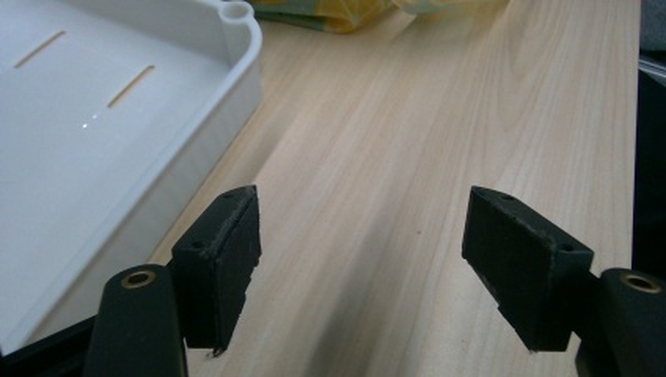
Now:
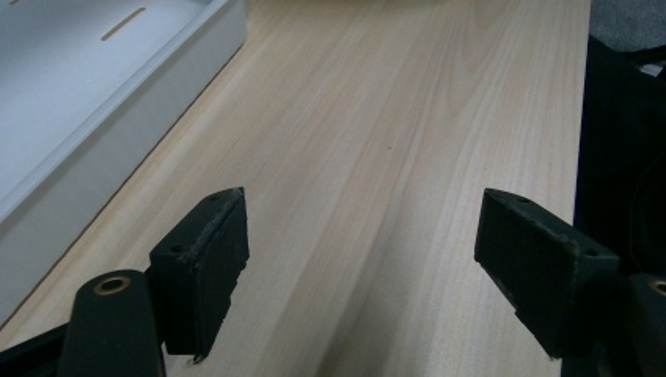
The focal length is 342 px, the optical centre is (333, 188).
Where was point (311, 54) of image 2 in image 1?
[333, 114]
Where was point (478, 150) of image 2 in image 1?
hidden
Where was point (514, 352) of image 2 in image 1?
out of view
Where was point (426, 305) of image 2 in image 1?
out of view
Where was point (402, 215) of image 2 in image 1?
[439, 313]
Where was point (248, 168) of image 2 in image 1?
[268, 258]
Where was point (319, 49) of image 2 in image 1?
[341, 108]
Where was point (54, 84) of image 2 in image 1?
[59, 160]
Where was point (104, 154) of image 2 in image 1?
[110, 265]
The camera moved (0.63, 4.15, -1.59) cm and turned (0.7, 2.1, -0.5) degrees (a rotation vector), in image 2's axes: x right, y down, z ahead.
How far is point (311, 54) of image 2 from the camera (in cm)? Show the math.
Same point in image 1: (333, 114)
Lens distortion: small
With the camera's turn undone = (333, 114) rotated by (-0.7, -2.1, 0.5) degrees = (321, 118)
Disparity in y = 118 − 54 = 64 px
Pixels from centre = 118 − 188 = -70 px
Depth = (focal length × move down − pixels from centre × move ahead) ÷ disparity = (342 × 4.15 − (-70) × (-1.59)) ÷ 64 = (1419.3 − 111.3) ÷ 64 = 1308 ÷ 64 = 20.4 cm
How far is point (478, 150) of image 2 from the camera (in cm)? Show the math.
Same point in image 1: hidden, so can't triangulate
Depth by eye ≈ 17.8 cm
